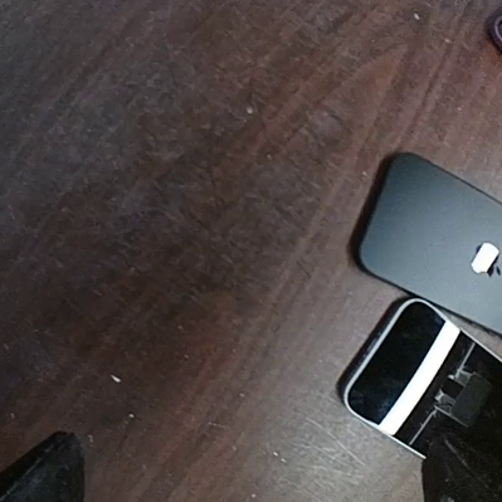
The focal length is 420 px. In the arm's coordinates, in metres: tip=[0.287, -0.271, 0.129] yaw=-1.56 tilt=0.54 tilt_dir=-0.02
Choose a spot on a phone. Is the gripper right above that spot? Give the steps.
Phone: at (424, 383)
Spot straight below the gripper: (249, 375)
Offset right in the picture ≈ 0.095 m
Offset up in the picture ≈ -0.008 m
Picture right, in the arm's axes = (cos(yaw), sin(yaw)) = (cos(-1.56), sin(-1.56)) = (0.011, -1.000)
Picture up, in the arm's axes = (-sin(yaw), cos(yaw)) = (1.000, 0.011)
Move = offset right · picture right + offset up · picture up = 0.095 · (0.011, -1.000) + (-0.008) · (1.000, 0.011) = (-0.007, -0.095) m
Target = tip + move = (0.287, -0.271) + (-0.007, -0.095) = (0.280, -0.366) m
Distance to move = √((-0.007)² + (-0.095)²) = 0.095 m
Lined up (within 0.02 m)? 0.095 ≥ 0.02, so no
